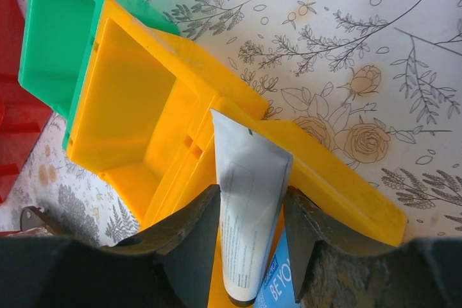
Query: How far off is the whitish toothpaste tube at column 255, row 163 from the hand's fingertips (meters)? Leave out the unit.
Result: 0.024
